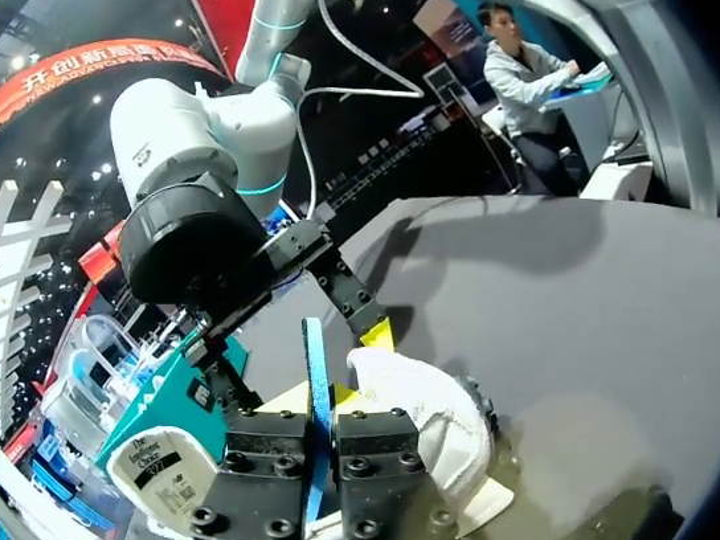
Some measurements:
**Question:** what's the real distance the surface at column 282, row 376 to the surface at column 396, row 303
**Answer:** 22.8 centimetres.

**Question:** Tell me the distance from the viewpoint to the surface at column 541, row 392.
**Answer:** 15.0 centimetres.

**Question:** Depth to the surface at column 156, row 175, please.
**Answer:** 15.0 centimetres.

**Question:** As seen in the photo, which lies farther from the camera: the surface at column 396, row 303 or the surface at column 174, row 105?
**Answer:** The surface at column 396, row 303.

